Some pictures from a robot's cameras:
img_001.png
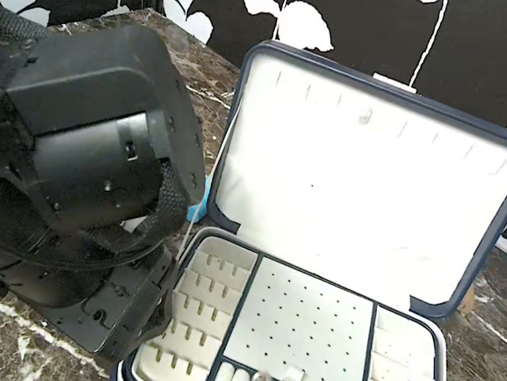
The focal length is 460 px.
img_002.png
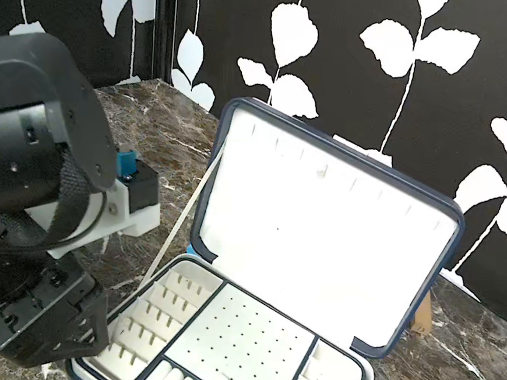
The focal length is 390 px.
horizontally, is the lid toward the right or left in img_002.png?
Right.

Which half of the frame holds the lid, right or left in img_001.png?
Right.

